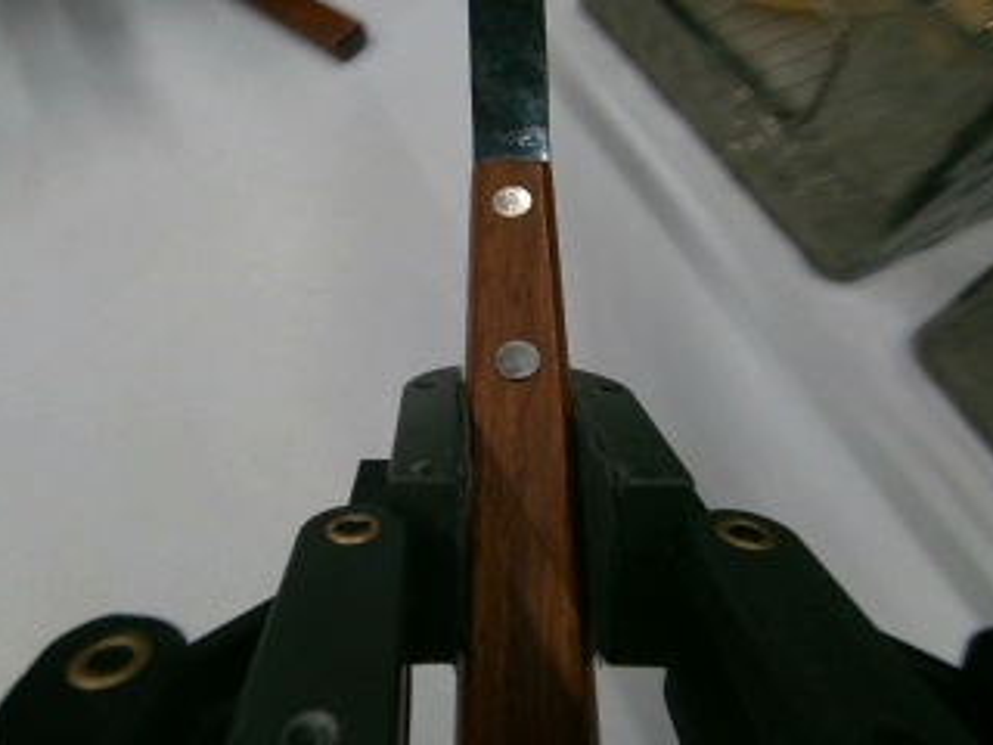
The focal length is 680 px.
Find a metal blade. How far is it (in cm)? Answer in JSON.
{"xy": [510, 66], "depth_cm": 11.4}
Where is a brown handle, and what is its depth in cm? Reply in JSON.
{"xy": [529, 675], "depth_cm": 7.1}
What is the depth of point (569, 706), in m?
0.07
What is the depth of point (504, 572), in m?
0.08
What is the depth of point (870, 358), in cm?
18.1
